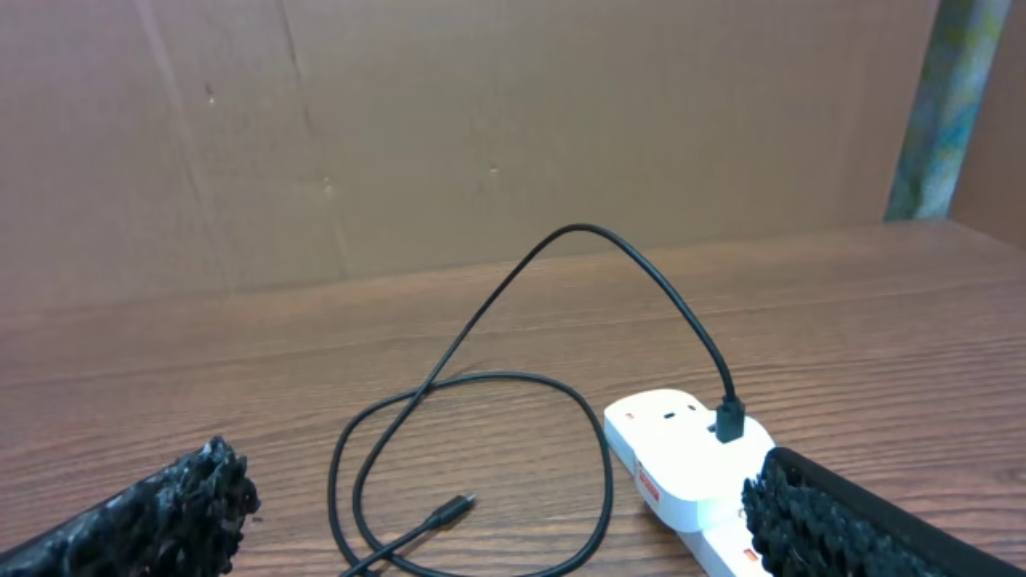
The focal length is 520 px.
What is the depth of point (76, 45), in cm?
53.0
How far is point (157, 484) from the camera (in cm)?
7.5
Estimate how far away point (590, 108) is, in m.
0.578
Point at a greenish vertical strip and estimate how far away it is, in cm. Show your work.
Position in the image: (956, 103)
Endpoints: (916, 100), (975, 117)
Span in the image = √((975 - 916)² + (117 - 100)²) = 61 px
Real span ≈ 6.7 cm
Depth = focal length · real span / span in the image = 520 · 6.7 / 61 = 57.1 cm
